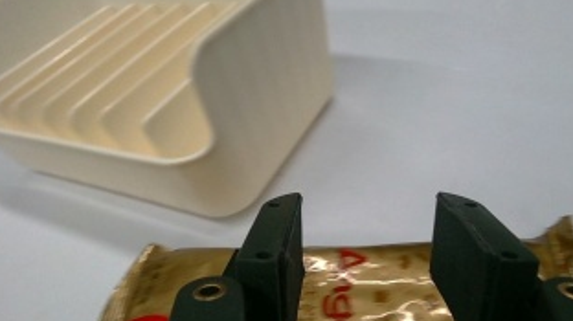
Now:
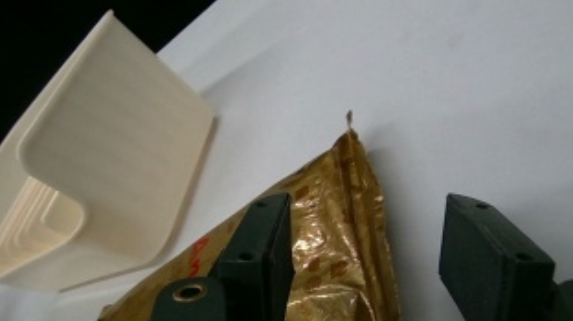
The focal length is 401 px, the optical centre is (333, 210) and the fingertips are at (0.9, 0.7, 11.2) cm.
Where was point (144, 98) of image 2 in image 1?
[299, 39]
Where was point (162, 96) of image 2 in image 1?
[311, 45]
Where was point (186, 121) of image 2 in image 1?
[313, 83]
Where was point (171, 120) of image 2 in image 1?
[307, 78]
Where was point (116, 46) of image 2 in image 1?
out of view
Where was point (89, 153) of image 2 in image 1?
[240, 77]
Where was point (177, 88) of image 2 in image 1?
[323, 48]
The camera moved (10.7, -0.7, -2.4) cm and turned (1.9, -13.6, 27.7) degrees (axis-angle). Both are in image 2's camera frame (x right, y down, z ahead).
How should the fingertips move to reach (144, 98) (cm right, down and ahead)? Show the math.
Match in image 1: (299, 39)
Lens distortion: small
Without the rotation = (299, 39) rotated by (-1.9, 13.6, -27.7) degrees = (320, 69)
Shift in x = 320 - 144 = 176 px
Pixels from centre = 320 - 333 = -13 px
Depth = (focal length * move right - pixels from centre * move ahead) / shift = (401 * 10.7 - (-13) * (-2.4)) / 176 = (4290.7 - 31.2) / 176 = 4259.5 / 176 = 24.2 cm
Right of the camera: about -11.5 cm
Down from the camera: about -6.9 cm
From the fingertips = (right, down, depth) - fingertips = (-11.5, -6.9, 24.2) - (0.9, 0.7, 11.2) = (-12.4, -7.6, 13.0) cm
If I closed now, would that point be between the fingertips? no
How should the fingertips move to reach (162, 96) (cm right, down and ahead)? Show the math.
Match in image 1: (311, 45)
Lens distortion: small
Without the rotation = (311, 45) rotated by (-1.9, 13.6, -27.7) degrees = (333, 67)
Shift in x = 333 - 162 = 171 px
Pixels from centre = 333 - 333 = 0 px
Depth = (focal length * move right - pixels from centre * move ahead) / shift = (401 * 10.7 - 0 * (-2.4)) / 171 = (4290.7 - 0) / 171 = 4290.7 / 171 = 25.1 cm
Right of the camera = (x - centre x) * depth / focal length = (162 - 333) * 25.1 / 401 = -10.7 cm
Down from the camera = (y - centre y) * depth / focal length = (96 - 210) * 25.1 / 401 = -7.1 cm
From the fingertips = (right, down, depth) - fingertips = (-10.7, -7.1, 25.1) - (0.9, 0.7, 11.2) = (-11.6, -7.8, 13.9) cm
If I closed now, would that point be between the fingertips? no
